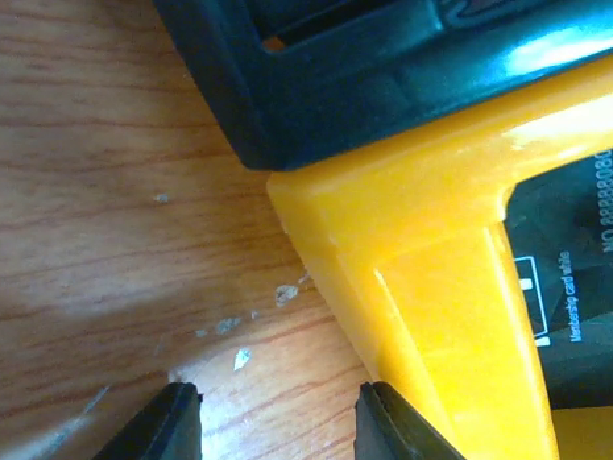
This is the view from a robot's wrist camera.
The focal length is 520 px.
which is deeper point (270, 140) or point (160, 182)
point (160, 182)
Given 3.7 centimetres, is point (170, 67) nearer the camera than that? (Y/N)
N
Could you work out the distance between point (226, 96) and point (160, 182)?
about 3.0 centimetres
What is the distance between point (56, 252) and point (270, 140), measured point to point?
about 3.9 centimetres
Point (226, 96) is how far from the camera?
about 6.1 centimetres
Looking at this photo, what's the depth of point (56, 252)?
about 7.5 centimetres
